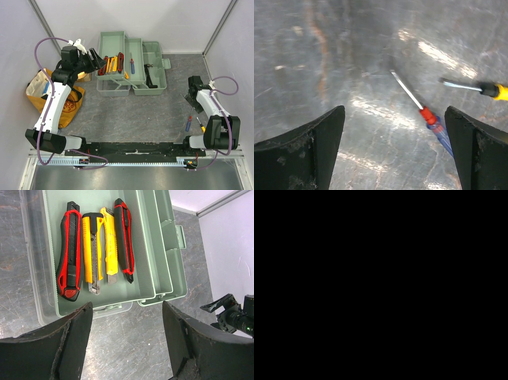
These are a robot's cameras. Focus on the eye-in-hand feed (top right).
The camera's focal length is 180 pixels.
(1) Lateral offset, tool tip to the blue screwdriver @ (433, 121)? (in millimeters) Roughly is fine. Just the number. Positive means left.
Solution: -46
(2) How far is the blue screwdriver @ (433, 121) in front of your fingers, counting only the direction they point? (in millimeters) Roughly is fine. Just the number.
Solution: 24
